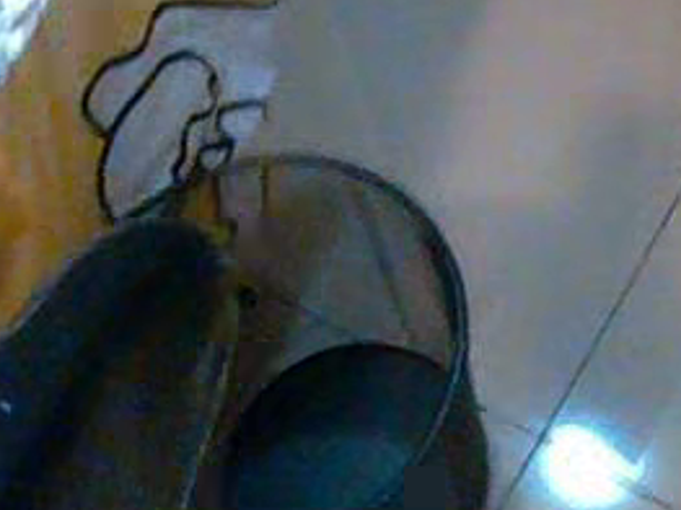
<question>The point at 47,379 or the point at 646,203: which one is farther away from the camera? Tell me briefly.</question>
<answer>The farther one is the point at 646,203.</answer>
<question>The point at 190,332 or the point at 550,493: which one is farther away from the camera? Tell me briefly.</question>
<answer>The farther one is the point at 550,493.</answer>
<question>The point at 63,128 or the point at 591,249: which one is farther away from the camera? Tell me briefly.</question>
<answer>The farther one is the point at 591,249.</answer>
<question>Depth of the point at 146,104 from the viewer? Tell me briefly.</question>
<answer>About 24.4 in from the camera.</answer>
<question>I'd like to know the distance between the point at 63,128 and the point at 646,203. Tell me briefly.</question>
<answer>Roughly 19.5 in.</answer>
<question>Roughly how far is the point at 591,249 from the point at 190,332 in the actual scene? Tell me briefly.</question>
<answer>They're about 31.2 in apart.</answer>
